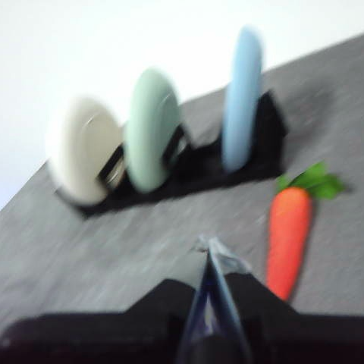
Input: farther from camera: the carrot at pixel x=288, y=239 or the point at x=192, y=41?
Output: point at x=192, y=41
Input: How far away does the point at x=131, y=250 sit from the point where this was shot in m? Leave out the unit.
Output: 0.511
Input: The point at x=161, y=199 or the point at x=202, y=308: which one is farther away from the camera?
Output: point at x=161, y=199
